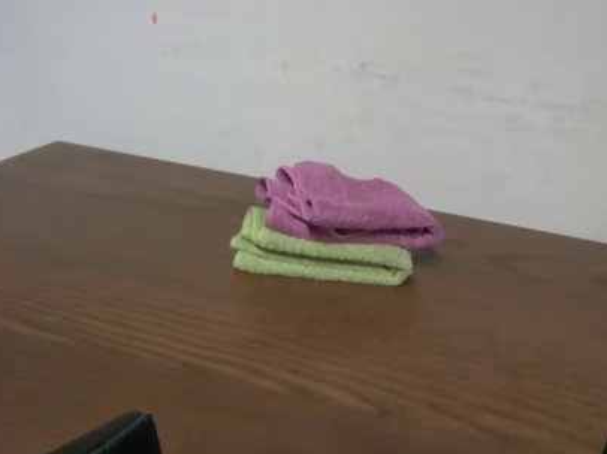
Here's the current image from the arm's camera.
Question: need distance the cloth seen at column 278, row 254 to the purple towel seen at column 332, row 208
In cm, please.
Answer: 6.6 centimetres

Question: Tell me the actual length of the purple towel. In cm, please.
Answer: 16.5 centimetres

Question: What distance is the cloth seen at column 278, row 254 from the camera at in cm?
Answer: 43.7 centimetres

